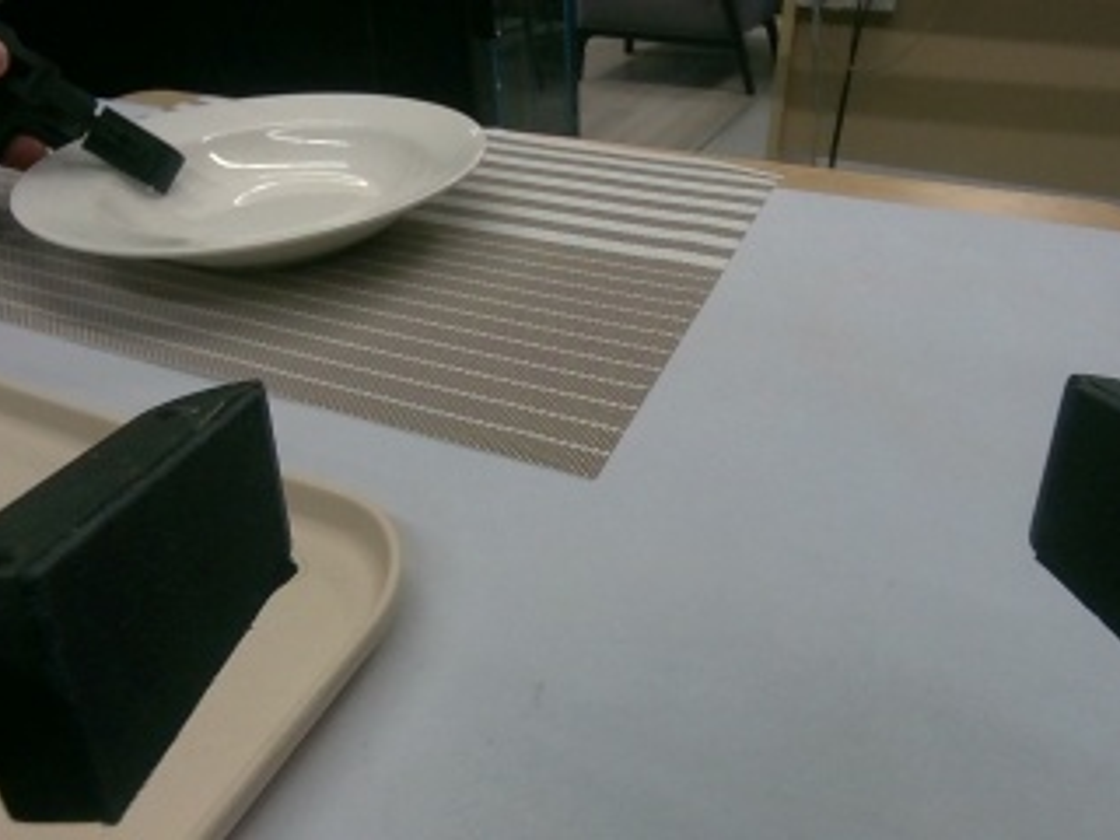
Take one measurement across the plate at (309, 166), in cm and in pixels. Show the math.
True size ≈ 20.0 cm
Edge pixels: (22, 180), (456, 180)
Apparent size = 456 - 22 = 434 px
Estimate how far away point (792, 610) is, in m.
0.193
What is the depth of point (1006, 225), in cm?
38.2
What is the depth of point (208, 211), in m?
0.389
